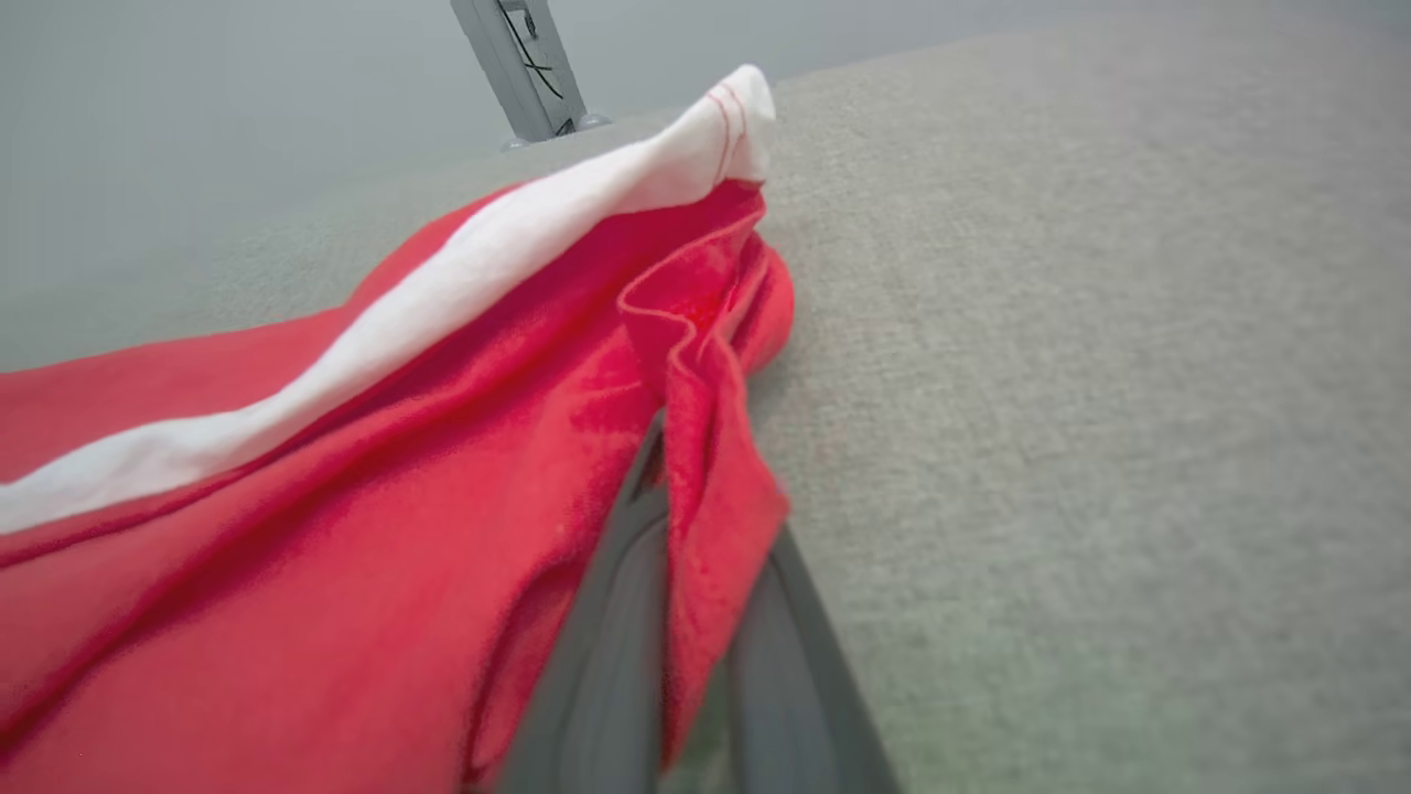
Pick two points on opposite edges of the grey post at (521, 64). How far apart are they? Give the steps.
Actual size ≈ 7.7 cm
Endpoints: (488, 79), (563, 47)
Apparent size = sqrt((563 - 488)^2 + (79 - 47)^2) = 82 px
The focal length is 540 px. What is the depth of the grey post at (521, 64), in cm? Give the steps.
Distance = focal length * actual size / apparent size = 540 * 7.7 / 82 = 50.7 cm
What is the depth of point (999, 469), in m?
0.102
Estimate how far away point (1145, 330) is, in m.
0.115
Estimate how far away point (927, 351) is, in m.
0.121
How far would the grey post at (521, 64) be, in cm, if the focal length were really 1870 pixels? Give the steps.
Distance = focal length * actual size / apparent size = 1870 * 7.7 / 82 = 175.6 cm
